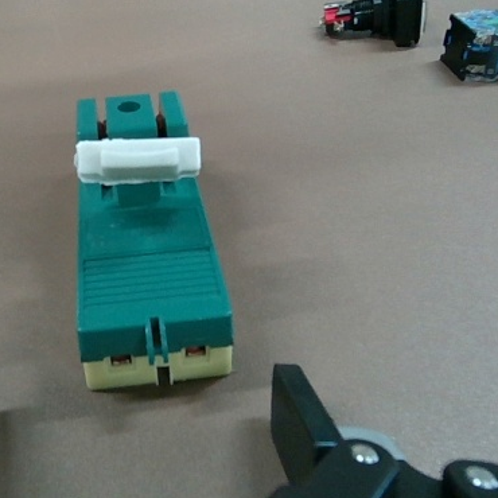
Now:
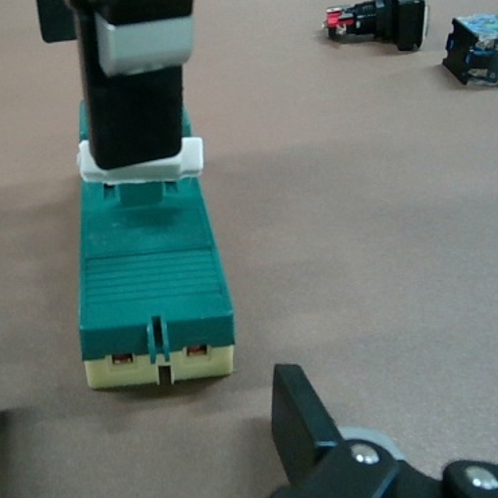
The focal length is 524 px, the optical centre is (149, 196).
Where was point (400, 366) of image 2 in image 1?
[399, 365]
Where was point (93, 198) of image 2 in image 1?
[91, 199]
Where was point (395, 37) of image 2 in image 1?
[392, 33]
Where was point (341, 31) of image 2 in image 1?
[338, 28]
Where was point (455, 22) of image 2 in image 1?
[453, 18]
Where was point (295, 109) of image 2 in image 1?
[293, 107]
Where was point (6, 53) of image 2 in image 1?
[2, 51]
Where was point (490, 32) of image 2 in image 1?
[488, 28]
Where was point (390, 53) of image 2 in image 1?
[388, 49]
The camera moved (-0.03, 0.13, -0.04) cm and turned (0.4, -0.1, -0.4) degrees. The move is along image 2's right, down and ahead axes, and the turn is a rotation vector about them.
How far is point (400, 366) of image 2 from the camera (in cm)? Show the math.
Match in image 1: (399, 365)
Lens distortion: small
Corrected for the turn = (399, 365) rotated by (-0.4, 0.1, 0.4) degrees = (399, 371)
Shift in y = 371 − 366 = 5 px, too small to triangulate
Depth ≈ 15.8 cm
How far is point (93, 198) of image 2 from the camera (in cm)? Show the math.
Match in image 1: (91, 199)
Lens distortion: small
Corrected for the turn = (91, 199) rotated by (-0.4, 0.1, 0.4) degrees = (92, 202)
Shift in y = 202 − 198 = 4 px, too small to triangulate
Depth ≈ 18.2 cm
